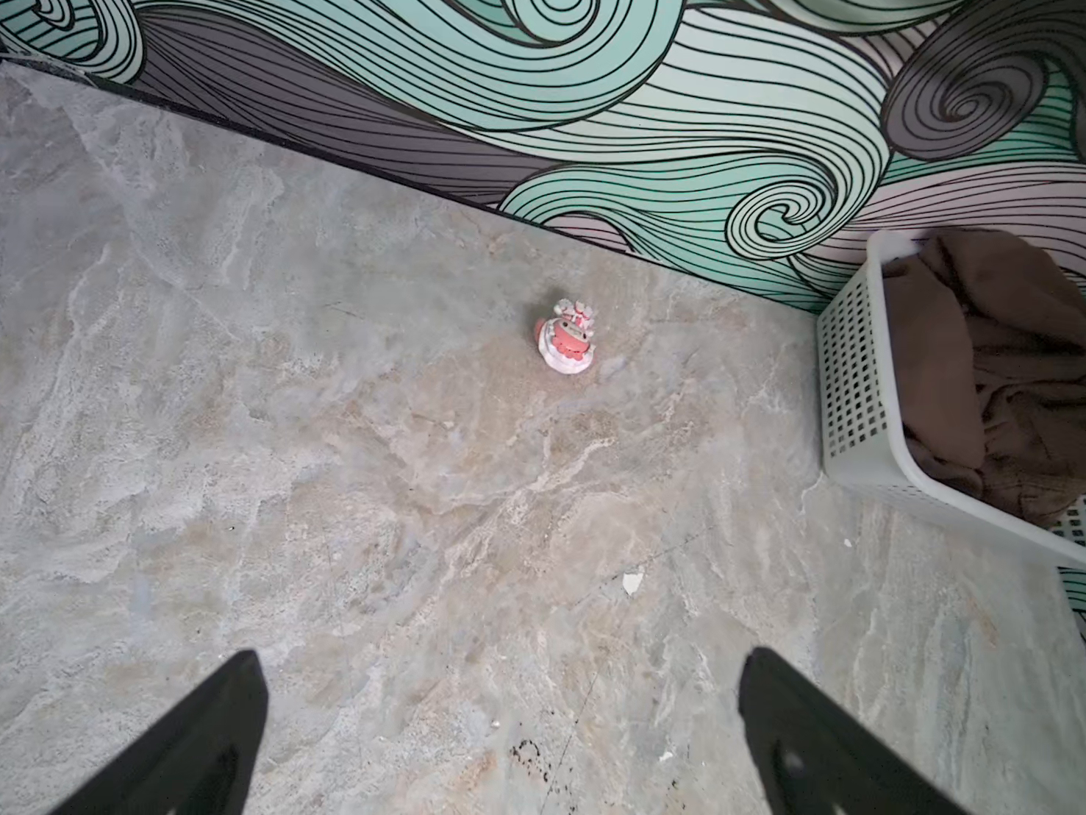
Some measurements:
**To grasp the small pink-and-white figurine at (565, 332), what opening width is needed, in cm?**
4.8 centimeters

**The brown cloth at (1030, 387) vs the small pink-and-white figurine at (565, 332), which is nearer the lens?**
the small pink-and-white figurine

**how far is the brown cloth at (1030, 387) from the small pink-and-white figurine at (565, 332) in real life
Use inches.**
19.2 inches

